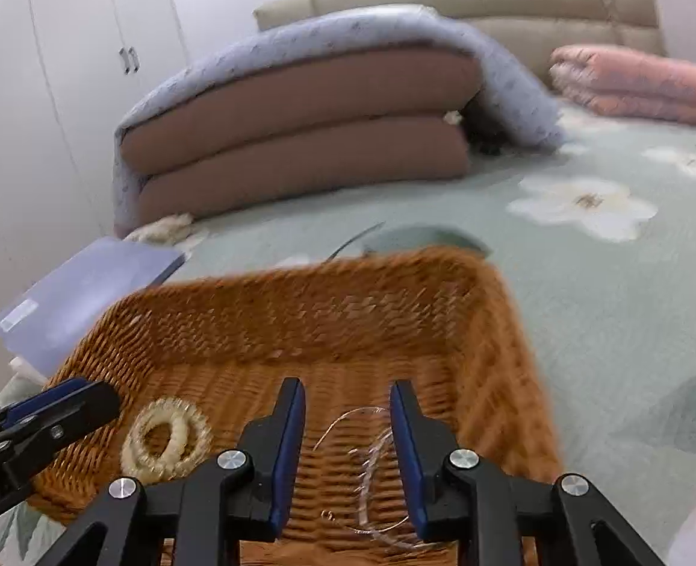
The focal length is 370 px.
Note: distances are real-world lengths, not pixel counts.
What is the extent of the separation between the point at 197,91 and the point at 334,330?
50.4 cm

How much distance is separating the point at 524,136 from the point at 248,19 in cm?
165.1

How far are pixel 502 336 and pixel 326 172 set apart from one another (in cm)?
45.0

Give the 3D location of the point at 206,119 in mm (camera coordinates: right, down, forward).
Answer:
(-228, -267, 528)

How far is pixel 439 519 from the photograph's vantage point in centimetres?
6.2

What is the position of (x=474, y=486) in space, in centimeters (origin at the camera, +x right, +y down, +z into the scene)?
(2.7, 4.3, 6.6)

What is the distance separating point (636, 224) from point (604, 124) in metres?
0.65

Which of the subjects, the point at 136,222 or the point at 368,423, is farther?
the point at 136,222

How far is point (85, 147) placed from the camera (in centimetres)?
108.3

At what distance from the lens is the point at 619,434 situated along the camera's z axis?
14.7 cm

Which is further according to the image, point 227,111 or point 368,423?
point 227,111

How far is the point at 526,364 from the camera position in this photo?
13.2 cm

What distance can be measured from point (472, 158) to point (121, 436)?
62.8cm

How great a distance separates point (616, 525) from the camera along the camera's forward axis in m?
0.05

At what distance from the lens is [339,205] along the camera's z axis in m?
0.52

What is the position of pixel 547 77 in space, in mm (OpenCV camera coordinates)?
(812, -847, 1182)

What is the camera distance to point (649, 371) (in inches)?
6.71

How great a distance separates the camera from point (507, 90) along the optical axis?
1.569 ft

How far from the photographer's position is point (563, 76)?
1.01 m

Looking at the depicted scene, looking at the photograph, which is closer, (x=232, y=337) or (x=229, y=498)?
(x=229, y=498)

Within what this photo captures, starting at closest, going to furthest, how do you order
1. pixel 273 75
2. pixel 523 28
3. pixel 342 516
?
pixel 342 516 → pixel 273 75 → pixel 523 28

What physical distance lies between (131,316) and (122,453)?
120 millimetres

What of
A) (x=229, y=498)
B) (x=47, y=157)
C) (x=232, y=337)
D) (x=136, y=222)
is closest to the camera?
(x=229, y=498)
